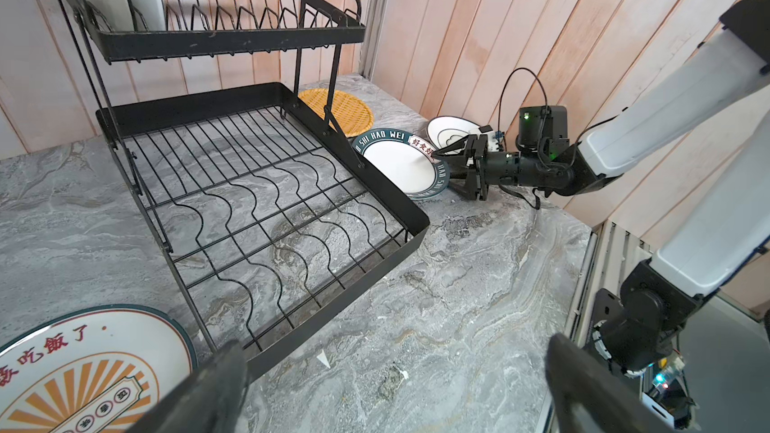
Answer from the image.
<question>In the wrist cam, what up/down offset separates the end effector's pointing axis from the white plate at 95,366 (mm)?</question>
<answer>down: 182 millimetres</answer>
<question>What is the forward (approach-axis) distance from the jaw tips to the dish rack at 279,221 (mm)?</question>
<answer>317 millimetres</answer>
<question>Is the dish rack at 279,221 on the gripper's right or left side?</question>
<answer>left</answer>
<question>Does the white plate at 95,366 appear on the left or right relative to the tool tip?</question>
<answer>left</answer>
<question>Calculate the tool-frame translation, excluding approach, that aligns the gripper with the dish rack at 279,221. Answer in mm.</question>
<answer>left: 166 millimetres; down: 164 millimetres</answer>
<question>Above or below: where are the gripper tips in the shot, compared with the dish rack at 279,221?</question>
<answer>below</answer>
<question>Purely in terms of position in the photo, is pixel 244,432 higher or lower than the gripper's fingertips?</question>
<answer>lower</answer>
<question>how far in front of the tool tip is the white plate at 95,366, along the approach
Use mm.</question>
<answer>121 millimetres</answer>
